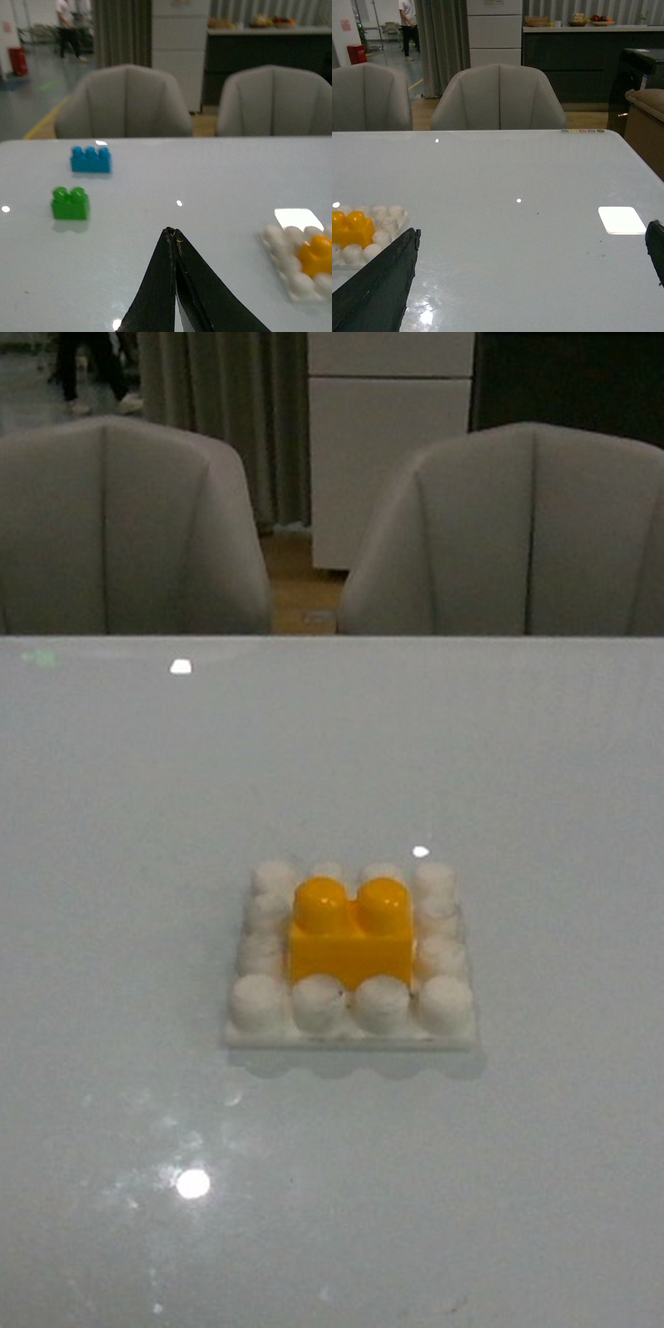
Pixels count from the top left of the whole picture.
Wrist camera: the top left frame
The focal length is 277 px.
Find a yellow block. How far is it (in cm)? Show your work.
Pixel: (329, 255)
Edge pixels: (327, 273), (328, 237)
Span in pixels = √((328 − 327)² + (273 − 237)²) = 36 px
True span ≈ 4.6 cm
Depth = focal length × true span ÷ span in pixels = 277 × 4.6 ÷ 36 = 35.4 cm
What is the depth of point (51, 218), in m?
0.513
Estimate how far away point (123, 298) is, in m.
0.361
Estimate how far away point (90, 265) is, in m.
0.416
